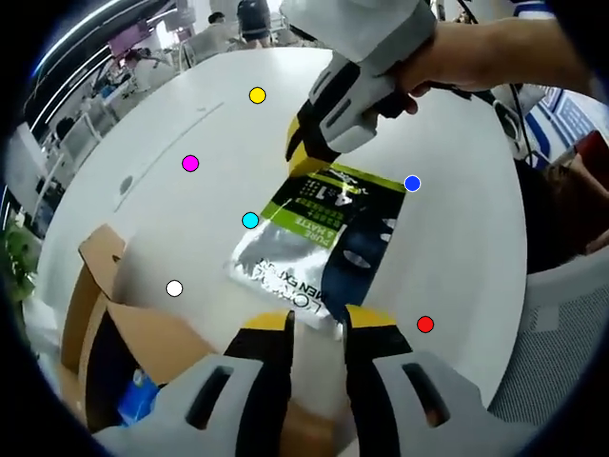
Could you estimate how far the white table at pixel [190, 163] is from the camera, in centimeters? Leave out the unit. 23.7
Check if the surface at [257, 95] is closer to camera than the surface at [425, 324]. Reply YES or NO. NO
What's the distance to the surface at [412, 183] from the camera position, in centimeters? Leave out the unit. 20.2
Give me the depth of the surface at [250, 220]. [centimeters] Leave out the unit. 18.8
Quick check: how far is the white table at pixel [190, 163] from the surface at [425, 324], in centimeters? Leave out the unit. 33.0
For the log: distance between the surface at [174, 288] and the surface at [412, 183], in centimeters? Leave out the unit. 27.2
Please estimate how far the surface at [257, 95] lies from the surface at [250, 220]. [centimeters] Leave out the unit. 27.4
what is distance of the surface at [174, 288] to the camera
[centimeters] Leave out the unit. 15.6
